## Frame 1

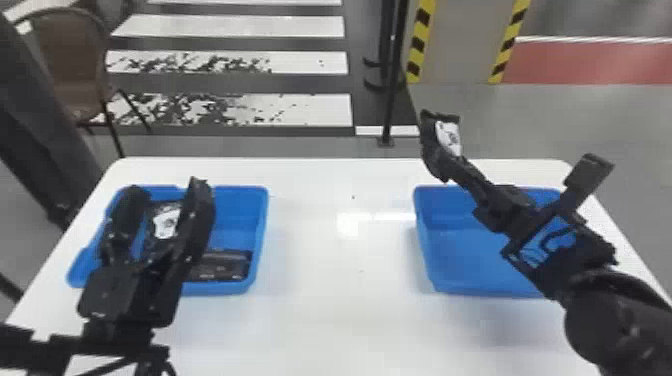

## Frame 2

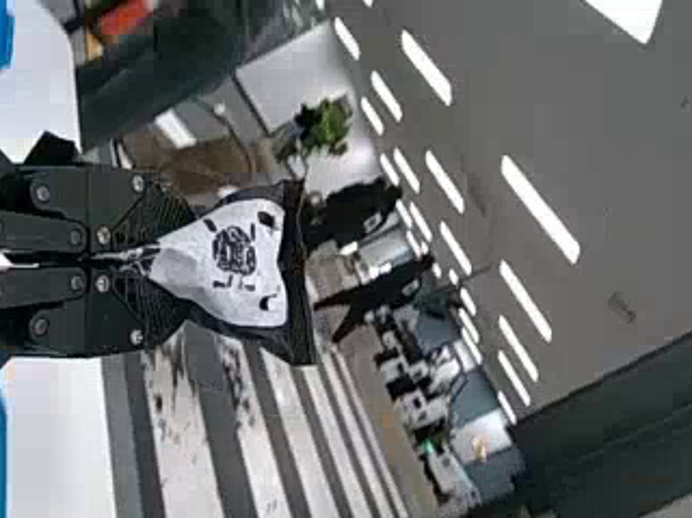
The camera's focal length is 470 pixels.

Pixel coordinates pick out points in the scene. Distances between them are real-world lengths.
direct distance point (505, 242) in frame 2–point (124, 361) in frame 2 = 4.64 meters
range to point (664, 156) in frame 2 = 2.58 meters
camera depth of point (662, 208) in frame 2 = 2.79 meters
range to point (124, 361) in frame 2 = 1.83 meters
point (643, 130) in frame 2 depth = 2.66 meters
